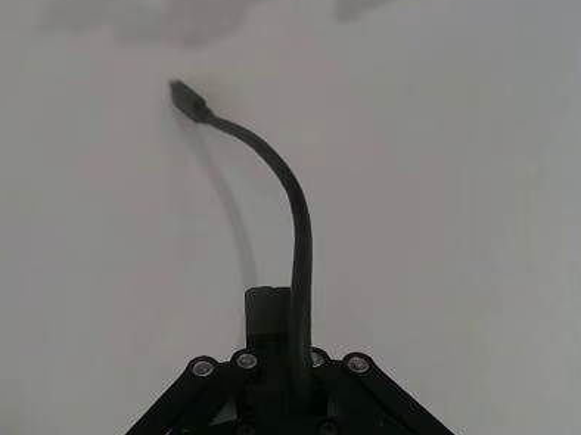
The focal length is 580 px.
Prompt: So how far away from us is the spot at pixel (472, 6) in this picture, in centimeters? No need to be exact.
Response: 30

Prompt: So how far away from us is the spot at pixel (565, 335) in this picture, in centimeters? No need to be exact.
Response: 22

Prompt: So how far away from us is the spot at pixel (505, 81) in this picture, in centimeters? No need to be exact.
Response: 28

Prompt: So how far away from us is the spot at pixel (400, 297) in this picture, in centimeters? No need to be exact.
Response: 23

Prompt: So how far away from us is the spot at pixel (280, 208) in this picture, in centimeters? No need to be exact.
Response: 26

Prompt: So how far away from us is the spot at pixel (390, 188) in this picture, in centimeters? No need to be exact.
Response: 26

